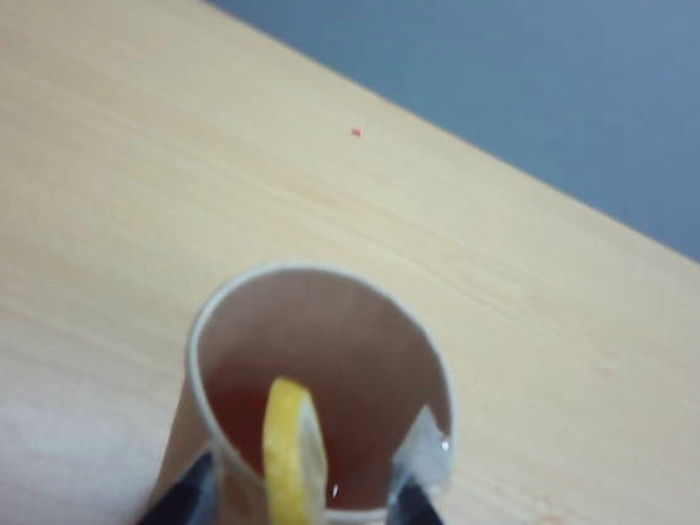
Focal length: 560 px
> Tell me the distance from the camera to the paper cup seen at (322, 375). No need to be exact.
Roughly 0.19 m from the viewpoint.
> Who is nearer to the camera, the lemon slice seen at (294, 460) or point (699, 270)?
The lemon slice seen at (294, 460) is in front.
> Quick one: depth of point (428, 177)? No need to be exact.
Roughly 0.45 m from the viewpoint.
